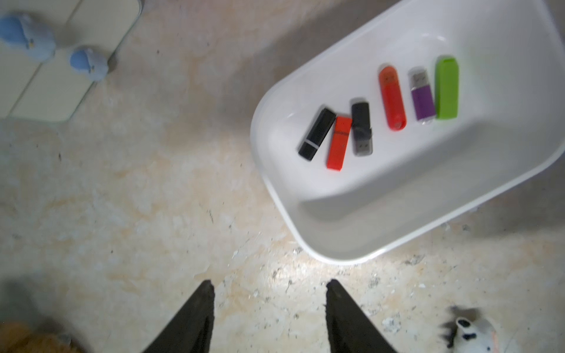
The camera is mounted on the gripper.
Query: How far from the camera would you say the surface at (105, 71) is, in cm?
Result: 22.5 centimetres.
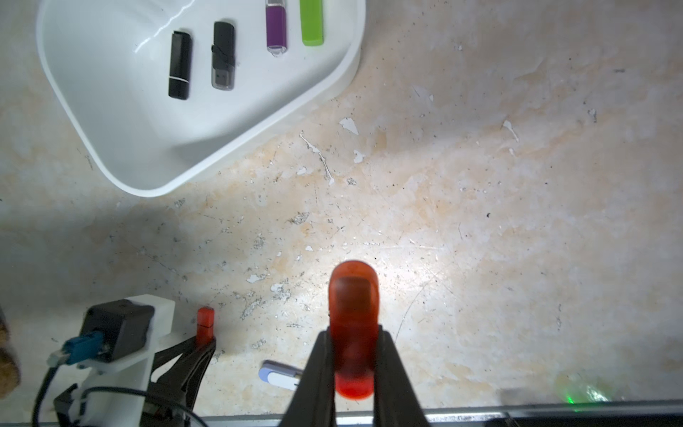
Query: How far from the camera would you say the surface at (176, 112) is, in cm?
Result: 24.6 centimetres.
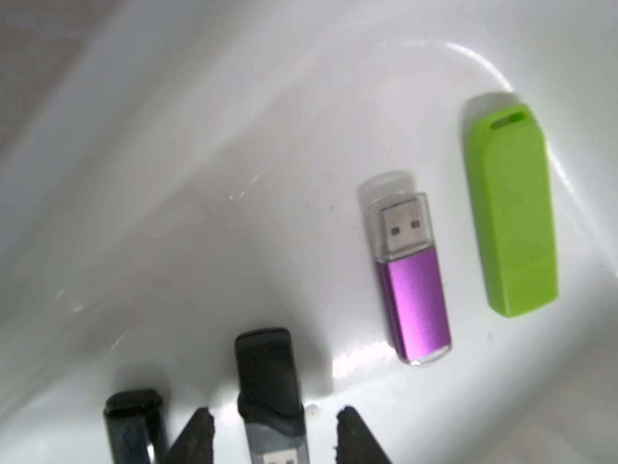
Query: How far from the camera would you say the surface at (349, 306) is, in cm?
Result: 10.0 centimetres.
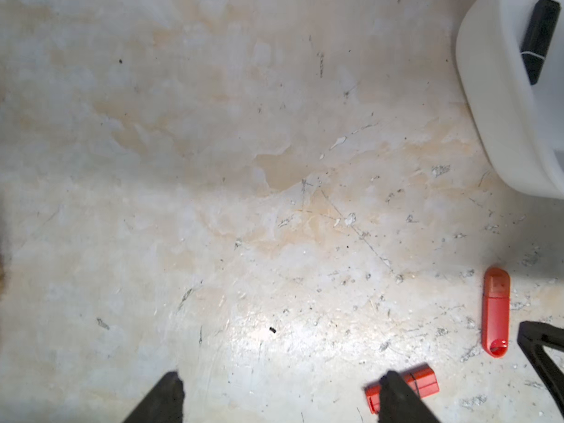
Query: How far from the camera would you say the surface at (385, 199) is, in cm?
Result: 23.4 centimetres.
